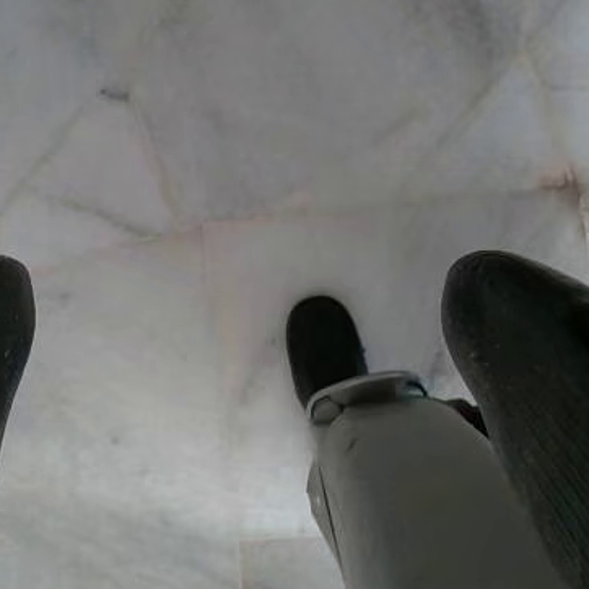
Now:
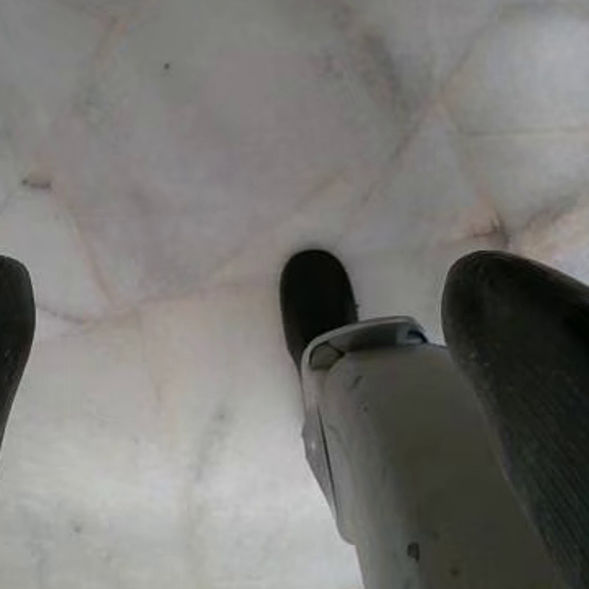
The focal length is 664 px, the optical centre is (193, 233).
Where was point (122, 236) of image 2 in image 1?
[194, 153]
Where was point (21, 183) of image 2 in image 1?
[100, 92]
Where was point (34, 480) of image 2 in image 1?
[77, 387]
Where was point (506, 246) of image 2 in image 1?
[577, 203]
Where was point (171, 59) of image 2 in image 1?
out of view
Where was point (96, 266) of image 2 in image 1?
[165, 180]
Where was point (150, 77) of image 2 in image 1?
[240, 1]
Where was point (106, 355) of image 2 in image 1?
[164, 269]
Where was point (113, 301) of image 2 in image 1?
[177, 216]
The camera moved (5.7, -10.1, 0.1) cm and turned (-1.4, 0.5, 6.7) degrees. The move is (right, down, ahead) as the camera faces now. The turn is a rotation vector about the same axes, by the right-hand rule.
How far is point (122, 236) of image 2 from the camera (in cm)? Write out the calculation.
Match in image 1: (194, 153)
Lens distortion: small
Without the rotation = (194, 153) rotated by (1.4, -0.5, -6.7) degrees = (178, 137)
Disparity in y = 137 - 236 = -99 px
Pixels from centre = 137 - 233 = -96 px
Depth = (focal length * move down - pixels from centre * move ahead) / disparity = (664 * (-10.1) - (-96) * 0.1) / (-99) = (-6706.4 - (-9.6)) / (-99) = -6696.8 / (-99) = 67.6 cm
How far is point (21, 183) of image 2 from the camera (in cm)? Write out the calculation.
Match in image 1: (100, 92)
Lens distortion: small
Without the rotation = (100, 92) rotated by (1.4, -0.5, -6.7) degrees = (77, 87)
Disparity in y = 87 - 183 = -96 px
Pixels from centre = 87 - 233 = -146 px
Depth = (focal length * move down - pixels from centre * move ahead) / disparity = (664 * (-10.1) - (-146) * 0.1) / (-96) = (-6706.4 - (-14.6)) / (-96) = -6691.8 / (-96) = 69.7 cm
